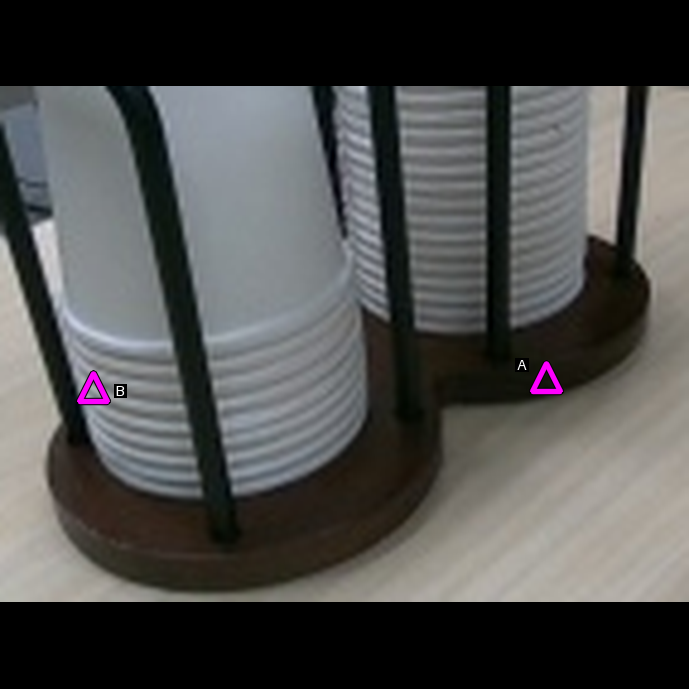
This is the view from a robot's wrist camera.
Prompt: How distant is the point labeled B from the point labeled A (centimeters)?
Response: The 3D distance between the point labeled A and the point labeled B comes to 12.7cm.

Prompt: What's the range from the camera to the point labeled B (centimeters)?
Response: Relative to the camera, the point labeled B sits at a depth of 25.3cm.

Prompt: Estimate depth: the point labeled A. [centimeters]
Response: The point labeled A has a depth from the camera of 30.0cm.

